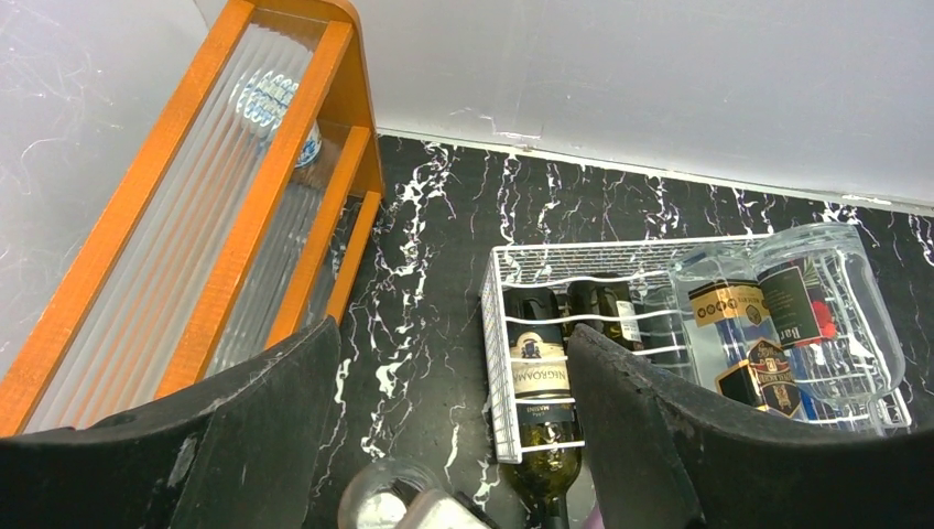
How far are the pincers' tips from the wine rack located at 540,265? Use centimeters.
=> 37.8cm
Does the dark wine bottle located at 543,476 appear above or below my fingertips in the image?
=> below
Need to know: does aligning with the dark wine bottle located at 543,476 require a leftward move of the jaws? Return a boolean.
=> false
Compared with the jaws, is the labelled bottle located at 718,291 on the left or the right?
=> right
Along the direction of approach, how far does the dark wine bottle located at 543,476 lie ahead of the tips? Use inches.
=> 2.4in
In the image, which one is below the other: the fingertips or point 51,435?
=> point 51,435
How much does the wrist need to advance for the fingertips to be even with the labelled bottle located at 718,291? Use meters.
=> 0.184m
